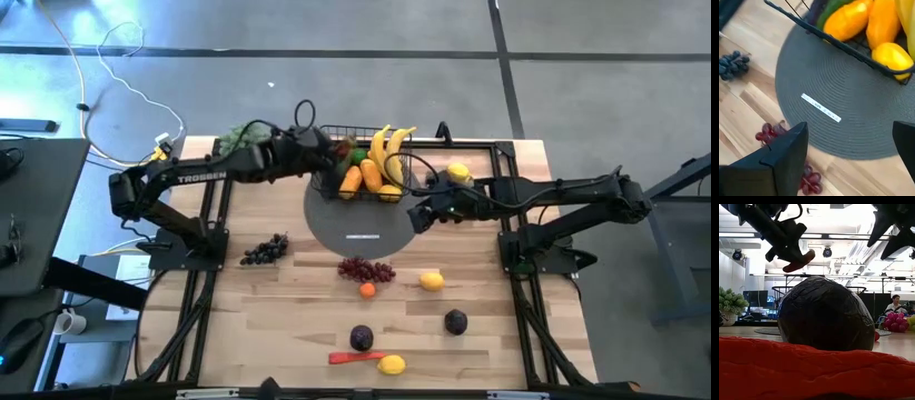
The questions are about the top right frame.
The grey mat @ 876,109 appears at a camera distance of 11.8 inches.
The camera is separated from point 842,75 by 13.5 inches.
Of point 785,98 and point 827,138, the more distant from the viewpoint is point 785,98.
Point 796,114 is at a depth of 14.3 inches.
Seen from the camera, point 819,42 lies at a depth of 15.3 inches.
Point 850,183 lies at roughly 11.2 inches from the camera.
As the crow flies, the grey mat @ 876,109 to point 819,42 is 7.6 inches.
